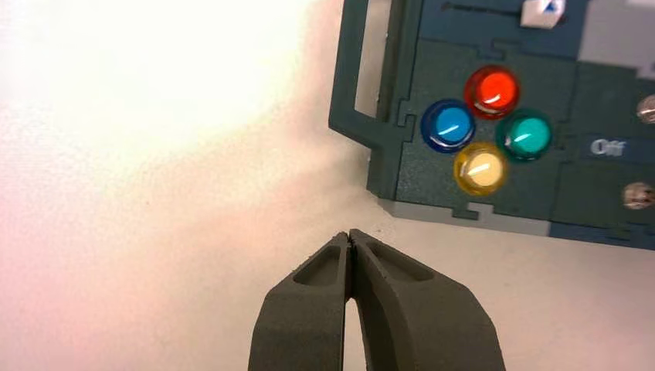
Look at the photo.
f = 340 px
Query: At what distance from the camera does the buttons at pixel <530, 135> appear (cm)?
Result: Its depth is about 20.0 cm.
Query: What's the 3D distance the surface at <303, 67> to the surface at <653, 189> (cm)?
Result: The distance is about 26.1 cm.
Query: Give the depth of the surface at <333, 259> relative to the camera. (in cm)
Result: Maybe 10.7 cm.
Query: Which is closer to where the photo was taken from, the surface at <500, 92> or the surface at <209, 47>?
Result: The surface at <500, 92> is the nearer one.
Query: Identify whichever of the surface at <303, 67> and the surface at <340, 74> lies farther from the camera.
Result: Farther: the surface at <303, 67>
